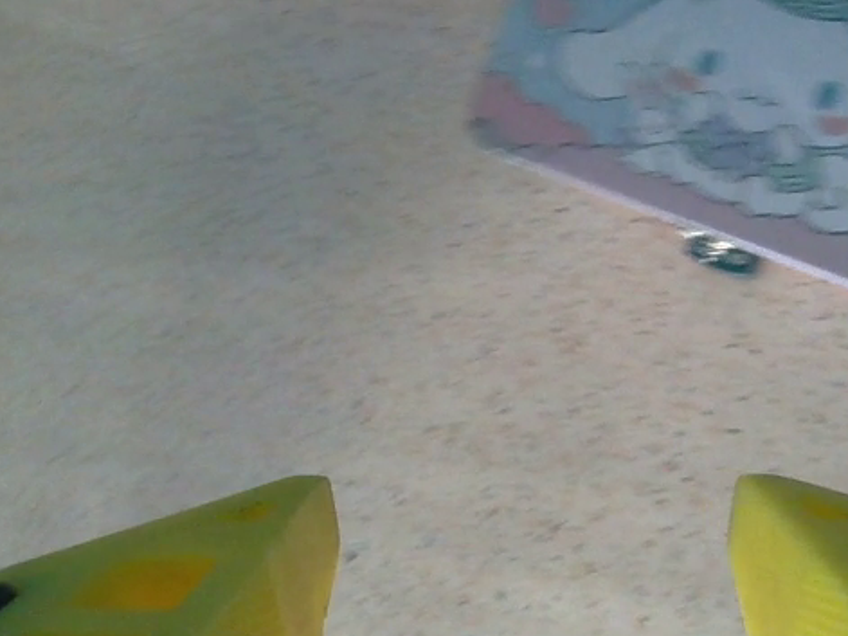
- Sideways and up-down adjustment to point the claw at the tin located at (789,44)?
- 3 in right, then 1 in up
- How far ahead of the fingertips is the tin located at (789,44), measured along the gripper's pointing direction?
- About 5 in
